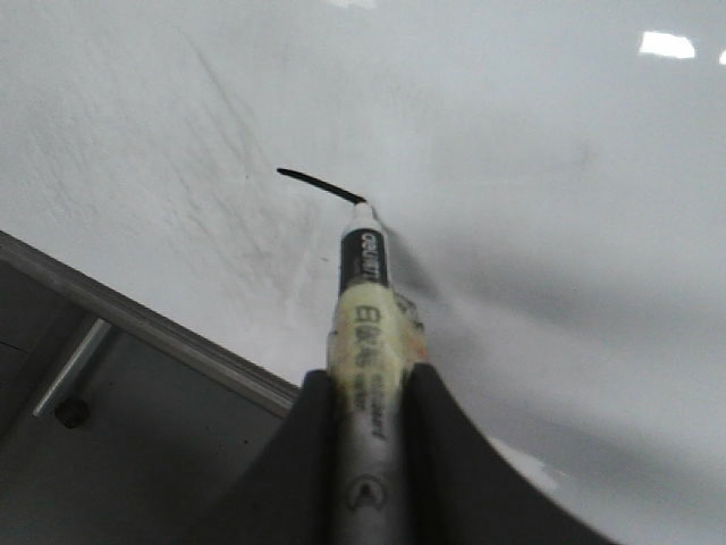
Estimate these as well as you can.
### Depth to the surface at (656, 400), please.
about 16.7 cm

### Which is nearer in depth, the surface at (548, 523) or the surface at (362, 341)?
the surface at (548, 523)

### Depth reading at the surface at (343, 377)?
about 11.3 cm

